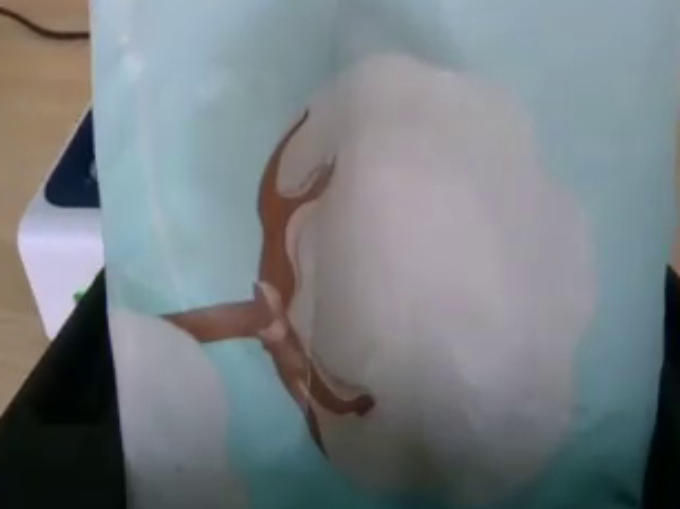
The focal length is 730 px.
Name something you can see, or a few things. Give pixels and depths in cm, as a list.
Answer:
- pack [379,215]: 7.8 cm
- scanner [49,246]: 22.6 cm

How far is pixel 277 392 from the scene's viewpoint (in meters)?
0.08

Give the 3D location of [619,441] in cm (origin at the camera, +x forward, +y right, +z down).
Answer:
(7.9, 3.0, 2.0)

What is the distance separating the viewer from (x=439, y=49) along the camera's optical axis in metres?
0.07

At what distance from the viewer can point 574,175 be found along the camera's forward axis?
75 millimetres

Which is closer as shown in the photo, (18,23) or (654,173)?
(654,173)

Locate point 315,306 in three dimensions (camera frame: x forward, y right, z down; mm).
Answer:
(81, -3, 6)

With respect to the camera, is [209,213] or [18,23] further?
[18,23]

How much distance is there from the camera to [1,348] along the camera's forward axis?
0.27m

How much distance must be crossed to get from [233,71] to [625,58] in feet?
0.13

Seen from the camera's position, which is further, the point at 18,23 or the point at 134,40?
the point at 18,23

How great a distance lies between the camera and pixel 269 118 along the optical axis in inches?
3.11

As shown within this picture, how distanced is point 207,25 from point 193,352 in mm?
36

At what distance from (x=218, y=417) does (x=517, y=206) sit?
3.9 centimetres

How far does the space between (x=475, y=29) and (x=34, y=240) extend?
0.620 ft

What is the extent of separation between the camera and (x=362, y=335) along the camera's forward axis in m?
0.08

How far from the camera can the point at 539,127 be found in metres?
0.07

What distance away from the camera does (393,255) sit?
0.256ft
